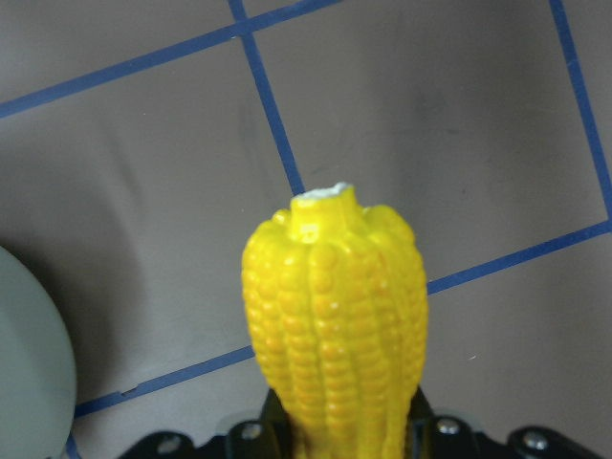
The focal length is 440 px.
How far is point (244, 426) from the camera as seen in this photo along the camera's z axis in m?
0.115

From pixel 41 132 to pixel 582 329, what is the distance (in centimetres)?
45.8

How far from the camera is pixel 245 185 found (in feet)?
1.128

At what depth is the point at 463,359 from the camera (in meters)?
0.367

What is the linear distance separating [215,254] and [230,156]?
3.05 inches

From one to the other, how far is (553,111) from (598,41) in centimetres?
6.4

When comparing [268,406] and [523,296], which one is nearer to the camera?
[268,406]

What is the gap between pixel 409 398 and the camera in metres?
0.129

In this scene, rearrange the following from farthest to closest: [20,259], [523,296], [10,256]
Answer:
[523,296] → [20,259] → [10,256]

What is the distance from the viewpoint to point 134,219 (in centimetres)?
34.2

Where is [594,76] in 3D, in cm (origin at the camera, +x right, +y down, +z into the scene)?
(22.7, -12.3, 34.8)

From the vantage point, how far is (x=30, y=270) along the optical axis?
1.123 feet

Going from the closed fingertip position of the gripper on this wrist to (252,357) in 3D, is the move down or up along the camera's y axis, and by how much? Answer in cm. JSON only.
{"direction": "down", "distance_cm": 4.4}

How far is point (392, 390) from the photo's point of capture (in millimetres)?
117

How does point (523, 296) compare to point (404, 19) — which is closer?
point (404, 19)

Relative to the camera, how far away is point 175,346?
0.354 meters

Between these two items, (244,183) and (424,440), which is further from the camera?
(244,183)

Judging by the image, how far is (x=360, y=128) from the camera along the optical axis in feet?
1.127

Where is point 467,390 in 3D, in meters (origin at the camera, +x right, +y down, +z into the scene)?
(0.134, 0.133, 0.370)

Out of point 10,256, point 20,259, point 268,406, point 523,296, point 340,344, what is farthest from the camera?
point 523,296

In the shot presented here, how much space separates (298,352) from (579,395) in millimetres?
370

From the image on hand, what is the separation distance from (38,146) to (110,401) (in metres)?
0.206

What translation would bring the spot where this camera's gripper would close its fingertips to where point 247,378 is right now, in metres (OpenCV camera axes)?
(-0.061, 0.062, 0.200)

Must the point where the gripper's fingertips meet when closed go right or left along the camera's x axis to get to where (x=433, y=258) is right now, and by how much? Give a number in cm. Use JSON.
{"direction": "right", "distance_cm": 8.9}

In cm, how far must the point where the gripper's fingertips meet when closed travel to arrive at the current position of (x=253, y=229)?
20.4

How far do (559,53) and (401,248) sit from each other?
32.5 centimetres

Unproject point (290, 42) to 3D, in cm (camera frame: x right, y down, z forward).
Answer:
(-1.3, -14.2, 33.4)
